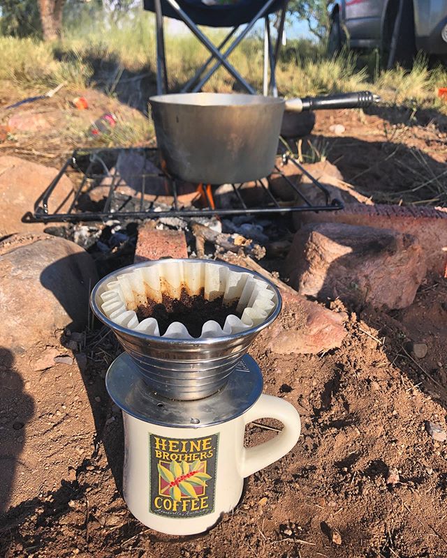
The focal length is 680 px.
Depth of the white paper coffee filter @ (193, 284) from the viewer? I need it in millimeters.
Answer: 479 mm
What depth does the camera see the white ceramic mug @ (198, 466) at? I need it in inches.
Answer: 18.3 in
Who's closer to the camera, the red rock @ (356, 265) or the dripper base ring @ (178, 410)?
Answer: the dripper base ring
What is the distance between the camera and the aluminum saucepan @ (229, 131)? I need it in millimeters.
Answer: 781 mm
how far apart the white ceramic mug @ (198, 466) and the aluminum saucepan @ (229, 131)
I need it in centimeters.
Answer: 43.6 cm
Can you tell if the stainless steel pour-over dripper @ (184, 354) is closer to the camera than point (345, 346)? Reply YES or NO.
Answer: YES
